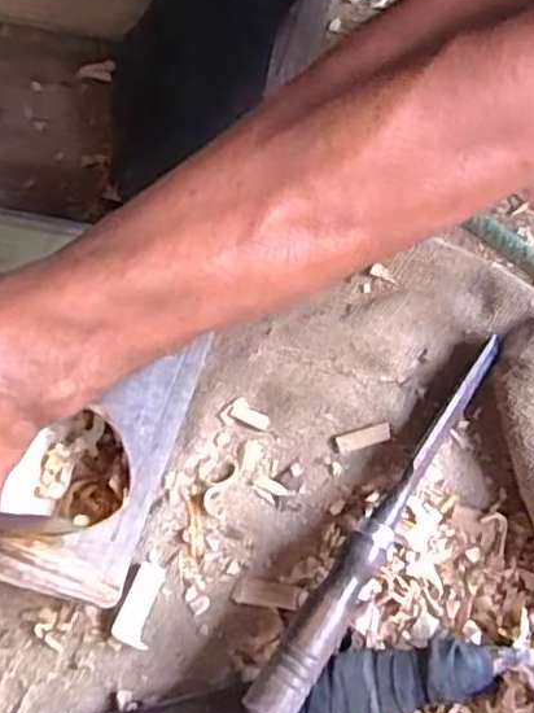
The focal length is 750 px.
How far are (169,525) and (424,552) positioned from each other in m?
0.146

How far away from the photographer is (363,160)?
0.244m

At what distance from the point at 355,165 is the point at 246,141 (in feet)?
0.131

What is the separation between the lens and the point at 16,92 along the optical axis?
0.579 metres

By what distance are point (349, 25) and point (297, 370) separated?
11.60 inches

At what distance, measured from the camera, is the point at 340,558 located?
38.2 cm

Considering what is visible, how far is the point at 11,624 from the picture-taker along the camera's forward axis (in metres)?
0.428

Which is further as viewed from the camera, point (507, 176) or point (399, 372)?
point (399, 372)

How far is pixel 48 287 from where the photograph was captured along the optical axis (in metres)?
0.261

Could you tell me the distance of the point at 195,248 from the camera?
0.256 m

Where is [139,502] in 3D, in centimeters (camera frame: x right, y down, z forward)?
(-6.6, 7.6, 40.0)

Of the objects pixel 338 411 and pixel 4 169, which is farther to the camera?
pixel 4 169

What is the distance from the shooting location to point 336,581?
373mm

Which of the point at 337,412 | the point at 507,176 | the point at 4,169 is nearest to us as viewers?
the point at 507,176

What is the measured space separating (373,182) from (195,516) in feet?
0.824

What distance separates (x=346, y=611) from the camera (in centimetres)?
37.1

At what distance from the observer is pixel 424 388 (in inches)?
17.42

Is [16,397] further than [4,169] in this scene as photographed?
No

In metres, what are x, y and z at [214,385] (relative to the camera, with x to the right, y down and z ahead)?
(-0.031, 0.018, 0.462)

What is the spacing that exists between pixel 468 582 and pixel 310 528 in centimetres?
9.2

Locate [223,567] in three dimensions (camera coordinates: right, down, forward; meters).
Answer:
(-0.023, 0.118, 0.422)

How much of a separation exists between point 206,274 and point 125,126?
0.732ft

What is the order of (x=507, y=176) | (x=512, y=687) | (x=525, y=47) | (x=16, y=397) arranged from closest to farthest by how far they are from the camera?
1. (x=525, y=47)
2. (x=507, y=176)
3. (x=16, y=397)
4. (x=512, y=687)
